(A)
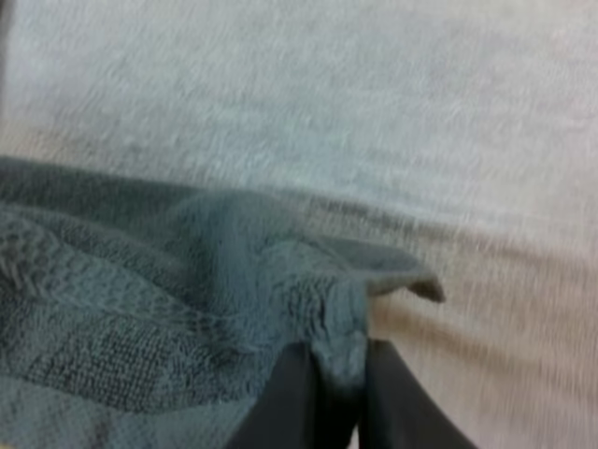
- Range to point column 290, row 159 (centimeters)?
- Approximately 40.7 centimeters.
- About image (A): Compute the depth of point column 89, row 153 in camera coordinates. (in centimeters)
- Looks like 45.0 centimeters.
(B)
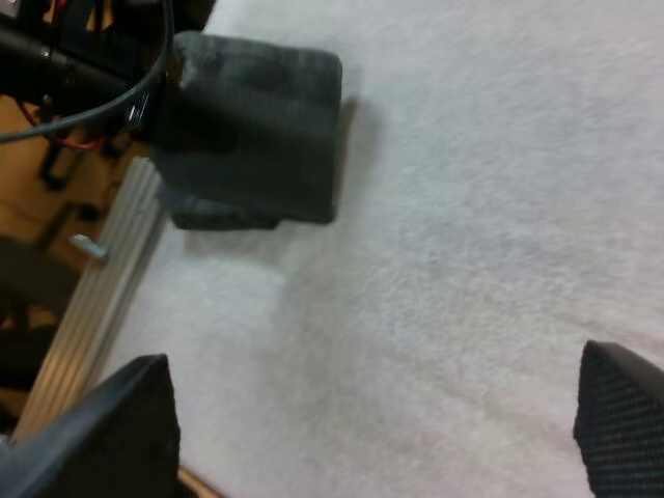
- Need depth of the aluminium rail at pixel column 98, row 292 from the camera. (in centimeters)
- It's 70.6 centimeters away.
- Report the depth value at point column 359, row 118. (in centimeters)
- The depth is 55.1 centimeters.
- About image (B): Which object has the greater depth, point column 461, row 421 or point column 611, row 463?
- It's point column 461, row 421.
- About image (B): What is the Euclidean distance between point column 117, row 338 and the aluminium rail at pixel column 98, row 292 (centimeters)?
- Around 7.5 centimeters, point to point.
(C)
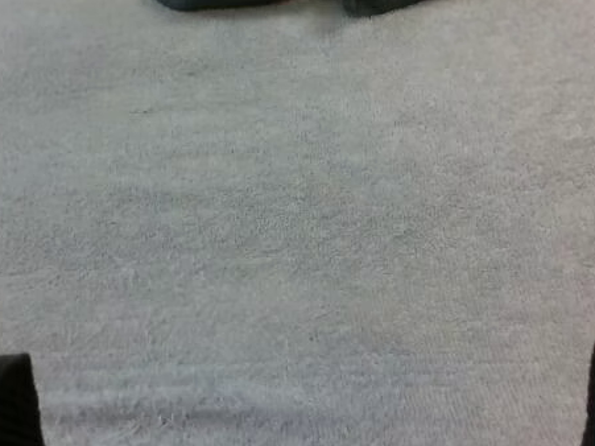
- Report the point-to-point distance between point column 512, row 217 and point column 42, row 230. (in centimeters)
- Looks like 26.2 centimeters.
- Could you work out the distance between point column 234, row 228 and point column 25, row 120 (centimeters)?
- They're about 18.9 centimeters apart.
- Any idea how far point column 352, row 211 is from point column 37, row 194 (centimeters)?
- Looks like 19.5 centimeters.
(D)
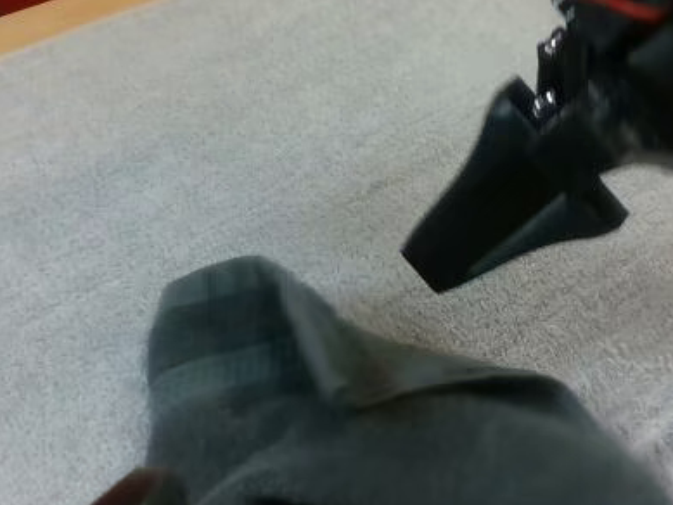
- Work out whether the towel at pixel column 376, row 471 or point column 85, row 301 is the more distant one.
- That's point column 85, row 301.
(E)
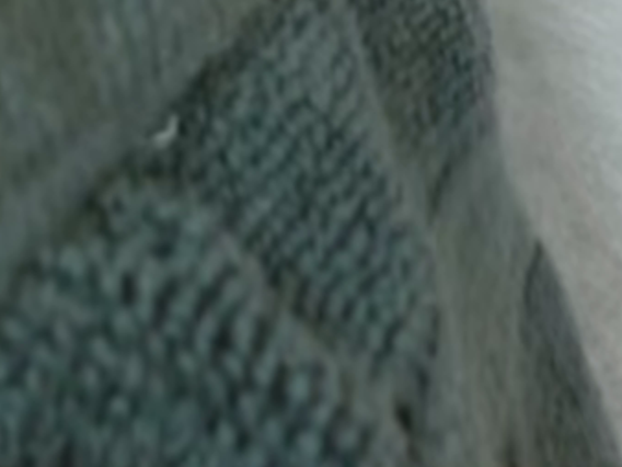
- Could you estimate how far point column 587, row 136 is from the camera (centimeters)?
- It's about 19.3 centimeters away.
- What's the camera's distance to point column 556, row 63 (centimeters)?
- About 19.1 centimeters from the camera.
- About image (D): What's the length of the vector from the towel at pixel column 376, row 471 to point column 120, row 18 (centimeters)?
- Somewhere around 37.8 centimeters.
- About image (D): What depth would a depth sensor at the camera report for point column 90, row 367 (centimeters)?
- Point column 90, row 367 sits about 51.1 centimeters away.
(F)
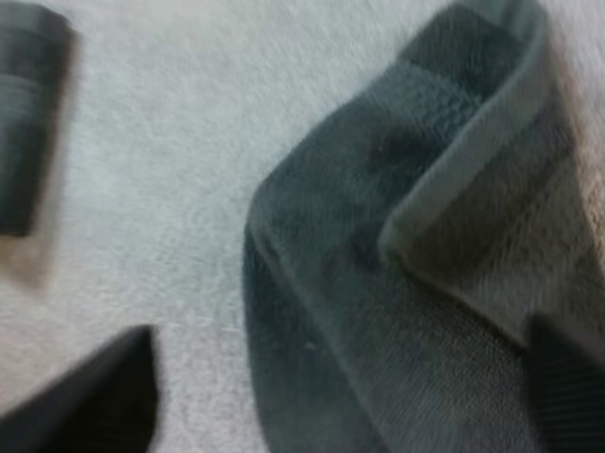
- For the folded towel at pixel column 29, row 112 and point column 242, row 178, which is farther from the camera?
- My answer is the folded towel at pixel column 29, row 112.
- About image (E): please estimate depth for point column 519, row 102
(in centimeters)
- It's roughly 18.9 centimeters from the lens.
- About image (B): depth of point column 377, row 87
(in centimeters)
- It's roughly 55.0 centimeters from the lens.
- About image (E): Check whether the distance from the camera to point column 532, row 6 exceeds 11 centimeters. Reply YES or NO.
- YES.
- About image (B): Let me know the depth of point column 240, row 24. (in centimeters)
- Roughly 70.4 centimeters from the viewpoint.
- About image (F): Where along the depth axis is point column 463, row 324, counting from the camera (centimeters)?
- 24.7 centimeters or so.
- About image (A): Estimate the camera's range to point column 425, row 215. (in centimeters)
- I'd estimate 37.9 centimeters.
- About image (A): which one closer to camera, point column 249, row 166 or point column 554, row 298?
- Point column 554, row 298 is the nearer one.
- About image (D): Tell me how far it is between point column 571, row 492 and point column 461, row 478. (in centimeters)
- Around 5.3 centimeters, point to point.
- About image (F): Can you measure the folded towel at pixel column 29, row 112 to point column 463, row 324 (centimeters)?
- About 29.5 centimeters, straight-line.
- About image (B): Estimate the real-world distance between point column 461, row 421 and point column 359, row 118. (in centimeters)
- Roughly 27.5 centimeters in a straight line.
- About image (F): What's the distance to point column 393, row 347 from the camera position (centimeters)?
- 25.4 centimeters.
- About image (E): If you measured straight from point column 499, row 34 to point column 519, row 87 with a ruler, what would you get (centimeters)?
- Roughly 0.9 centimeters.
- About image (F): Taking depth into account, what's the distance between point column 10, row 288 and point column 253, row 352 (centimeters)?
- Best guess: 19.4 centimeters.
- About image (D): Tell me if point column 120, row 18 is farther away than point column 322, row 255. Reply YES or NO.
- YES.
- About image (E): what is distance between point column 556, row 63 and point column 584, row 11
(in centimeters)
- Around 1.0 centimeters.
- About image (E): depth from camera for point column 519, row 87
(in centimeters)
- Roughly 18.9 centimeters from the viewpoint.
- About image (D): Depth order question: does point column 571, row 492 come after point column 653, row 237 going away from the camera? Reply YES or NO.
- NO.
